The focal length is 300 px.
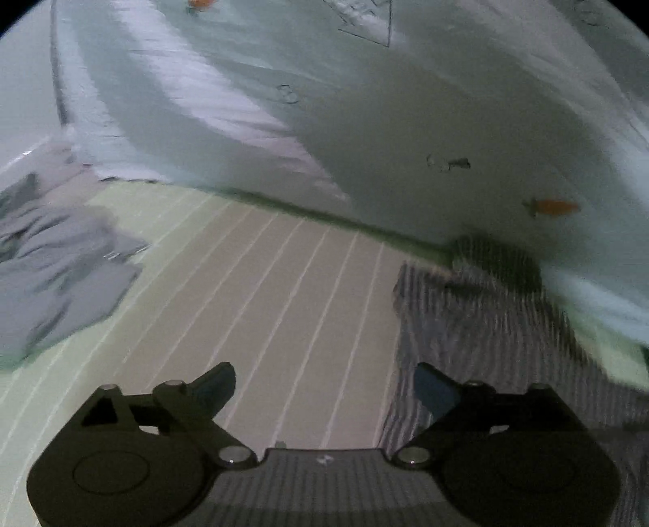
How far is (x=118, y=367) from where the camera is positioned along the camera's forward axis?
221 mm

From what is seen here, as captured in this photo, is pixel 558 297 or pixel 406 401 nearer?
pixel 406 401

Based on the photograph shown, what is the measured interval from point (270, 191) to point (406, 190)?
0.188 m

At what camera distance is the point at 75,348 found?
0.221 metres

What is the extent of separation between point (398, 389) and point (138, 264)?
0.305m

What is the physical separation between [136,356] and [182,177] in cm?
32.8

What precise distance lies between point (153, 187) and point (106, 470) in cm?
49.0

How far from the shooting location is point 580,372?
260mm

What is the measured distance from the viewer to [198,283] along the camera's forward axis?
30.0 cm

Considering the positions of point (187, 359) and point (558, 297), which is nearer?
point (187, 359)

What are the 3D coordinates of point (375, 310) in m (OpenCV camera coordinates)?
(0.053, 0.014, 0.314)

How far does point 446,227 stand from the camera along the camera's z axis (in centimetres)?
35.9

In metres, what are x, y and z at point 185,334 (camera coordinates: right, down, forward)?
(-0.126, 0.034, 0.258)

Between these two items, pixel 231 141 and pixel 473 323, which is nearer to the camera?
pixel 473 323

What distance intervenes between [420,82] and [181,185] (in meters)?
0.379

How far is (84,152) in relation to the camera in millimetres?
449

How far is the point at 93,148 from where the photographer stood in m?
0.439

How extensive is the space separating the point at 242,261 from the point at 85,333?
0.630 ft

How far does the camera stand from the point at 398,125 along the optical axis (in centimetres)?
26.8

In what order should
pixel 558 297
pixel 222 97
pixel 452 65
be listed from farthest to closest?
pixel 558 297 > pixel 222 97 > pixel 452 65

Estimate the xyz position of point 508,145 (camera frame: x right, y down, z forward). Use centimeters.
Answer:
(17.7, -14.4, 22.7)

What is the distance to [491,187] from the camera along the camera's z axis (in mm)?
277

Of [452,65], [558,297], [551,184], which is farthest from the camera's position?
[558,297]
